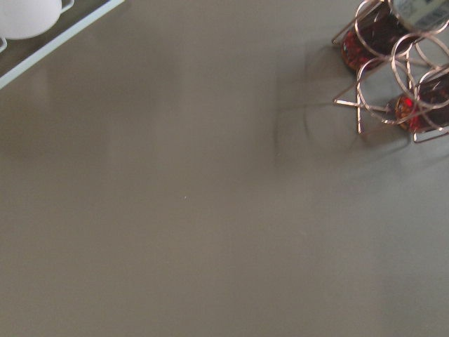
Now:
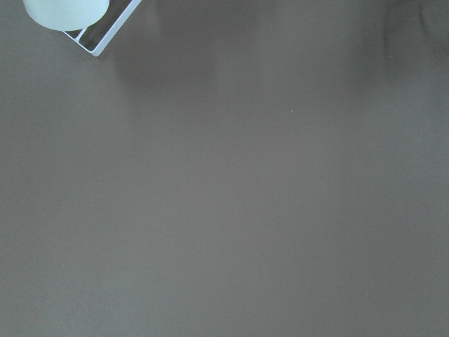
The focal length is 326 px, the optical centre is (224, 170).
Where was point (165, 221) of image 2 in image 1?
out of view
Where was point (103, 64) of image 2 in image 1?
out of view
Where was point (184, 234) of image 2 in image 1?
out of view
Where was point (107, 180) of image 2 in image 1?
out of view
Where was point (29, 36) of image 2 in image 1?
out of view
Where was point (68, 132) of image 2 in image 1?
out of view
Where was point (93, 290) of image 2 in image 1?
out of view
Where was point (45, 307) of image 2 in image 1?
out of view
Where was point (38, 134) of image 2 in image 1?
out of view
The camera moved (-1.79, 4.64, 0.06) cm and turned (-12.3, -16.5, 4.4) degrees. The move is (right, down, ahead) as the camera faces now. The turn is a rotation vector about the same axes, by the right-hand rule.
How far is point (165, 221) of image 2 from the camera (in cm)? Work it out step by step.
Same point in image 1: out of view, so can't triangulate
Estimated depth ≈ 38.4 cm
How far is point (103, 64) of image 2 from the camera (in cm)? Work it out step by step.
Same point in image 1: out of view, so can't triangulate
Estimated depth ≈ 38.6 cm
